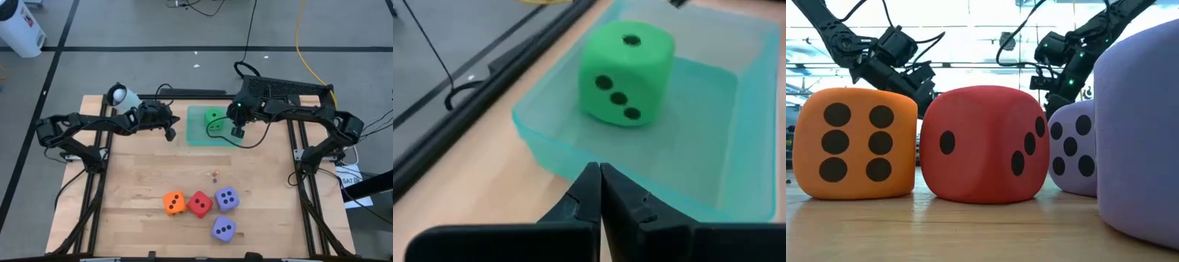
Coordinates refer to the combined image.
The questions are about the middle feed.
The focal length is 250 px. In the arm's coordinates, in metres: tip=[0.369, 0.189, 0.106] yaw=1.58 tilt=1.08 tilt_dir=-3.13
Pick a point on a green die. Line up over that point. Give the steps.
Green die: pixel (626, 71)
Spot straight below the gripper: (591, 245)
Error right in the image ≈ 0.031 m
Error up in the image ≈ 0.112 m
Image right, in the arm's axes = (cos(yaw), sin(yaw)) = (cos(1.58), sin(1.58)) = (-0.009, 1.000)
Image up, in the arm's axes = (-sin(yaw), cos(yaw)) = (-1.000, -0.009)
Move = error right × image right + error up × image up = 0.031 × (-0.009, 1.000) + 0.112 × (-1.000, -0.009) = (-0.112, 0.030) m
New position = tip + move = (0.369, 0.189) + (-0.112, 0.030) = (0.257, 0.219) m
Length of the move = √((-0.112)² + 0.030²) = 0.116 m
Already lined up (within 0.02 m)? 0.116 ≥ 0.02, so no
